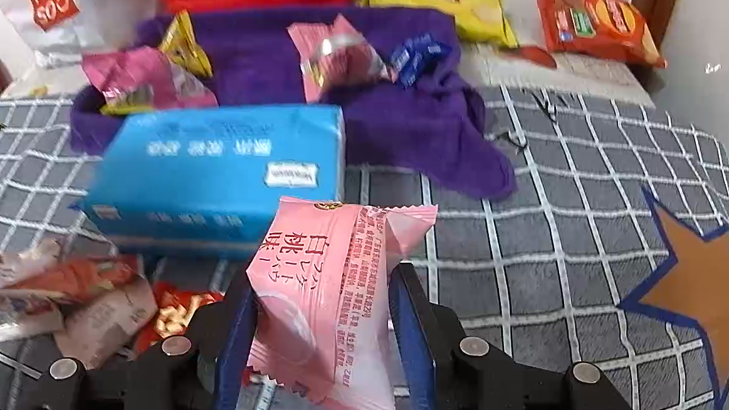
Prompt: After rotating the image 360 degrees, does the red-orange packet at (x=177, y=306) appear to the left of the pink snack packet at (x=323, y=264)?
Response: yes

Prompt: If the red-orange packet at (x=177, y=306) were shoved sideways into the pink snack packet at (x=323, y=264), which side of the red-orange packet at (x=177, y=306) would take the hit, right or left, as the camera sees it?
Response: right

Prompt: Within the frame, could more equal-width items be lined up side by side to the right of the blue tissue pack than to its left?
Response: yes

Prompt: Which side edge of the image is the orange chip bag at (x=591, y=24) close to, right or left?
Response: right

